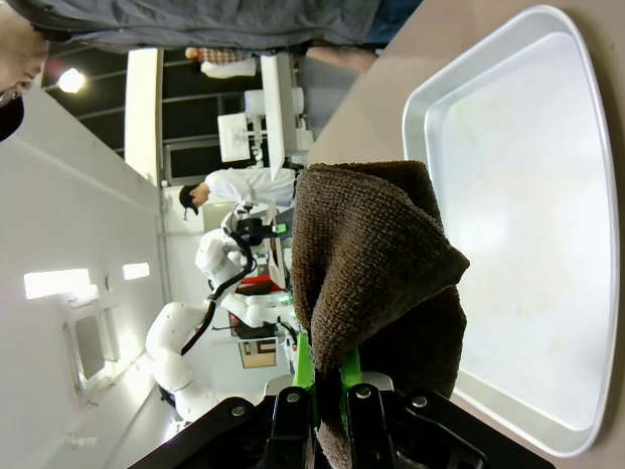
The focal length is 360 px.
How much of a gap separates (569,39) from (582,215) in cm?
13.6

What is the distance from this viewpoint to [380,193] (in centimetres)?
12.7

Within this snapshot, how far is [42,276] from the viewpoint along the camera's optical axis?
2150 mm

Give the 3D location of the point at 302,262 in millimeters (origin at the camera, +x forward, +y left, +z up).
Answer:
(149, 4, -11)

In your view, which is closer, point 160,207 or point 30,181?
point 30,181

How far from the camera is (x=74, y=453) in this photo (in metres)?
1.95

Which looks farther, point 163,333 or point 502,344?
point 163,333

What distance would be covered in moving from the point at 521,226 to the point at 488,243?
0.05 m

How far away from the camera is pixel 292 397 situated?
0.11 meters

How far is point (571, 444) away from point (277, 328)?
10.216 ft

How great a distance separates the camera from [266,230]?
112.5cm

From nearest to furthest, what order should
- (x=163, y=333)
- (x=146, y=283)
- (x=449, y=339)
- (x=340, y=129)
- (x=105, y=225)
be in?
(x=449, y=339) < (x=340, y=129) < (x=163, y=333) < (x=105, y=225) < (x=146, y=283)

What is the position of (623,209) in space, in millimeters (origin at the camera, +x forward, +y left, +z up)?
(182, -208, 18)

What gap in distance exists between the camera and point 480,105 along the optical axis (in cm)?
33.0

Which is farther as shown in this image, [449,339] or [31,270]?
[31,270]

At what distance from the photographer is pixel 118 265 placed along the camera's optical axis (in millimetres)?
3802

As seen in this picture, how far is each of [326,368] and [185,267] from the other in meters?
6.47

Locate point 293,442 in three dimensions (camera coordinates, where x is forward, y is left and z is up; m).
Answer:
(0.085, 0.005, -0.054)

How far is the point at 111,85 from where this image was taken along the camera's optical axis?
5.58m

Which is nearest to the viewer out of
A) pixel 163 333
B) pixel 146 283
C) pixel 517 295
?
pixel 517 295

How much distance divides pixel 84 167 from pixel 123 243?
4.058 ft

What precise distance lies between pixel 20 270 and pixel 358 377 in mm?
2614

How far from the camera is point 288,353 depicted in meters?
3.10
